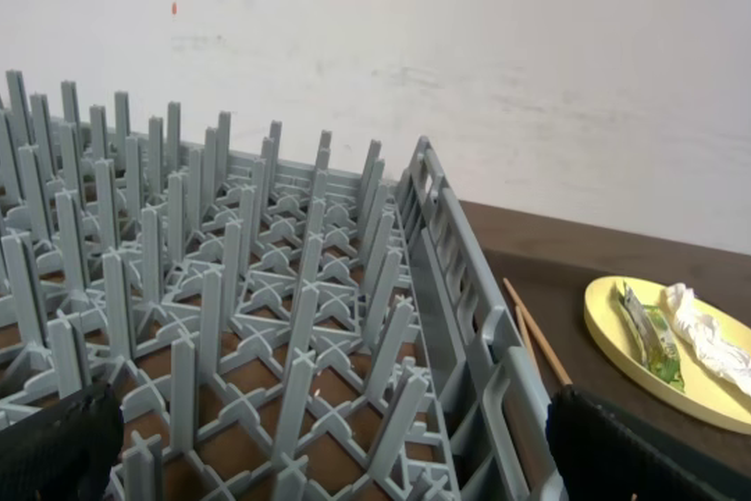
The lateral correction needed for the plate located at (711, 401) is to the right.
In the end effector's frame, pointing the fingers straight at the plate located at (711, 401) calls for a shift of 0.308 metres to the right and 0.196 metres down.
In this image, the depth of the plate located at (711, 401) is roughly 0.361 metres.
